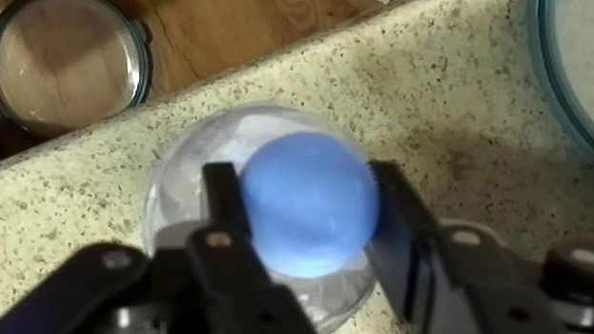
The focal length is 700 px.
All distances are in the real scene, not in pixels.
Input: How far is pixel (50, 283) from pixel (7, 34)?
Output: 47.6 inches
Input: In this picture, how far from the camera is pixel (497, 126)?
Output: 19.3 inches
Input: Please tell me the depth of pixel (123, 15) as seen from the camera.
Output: 47.6 inches
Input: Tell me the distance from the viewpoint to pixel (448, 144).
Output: 19.1 inches
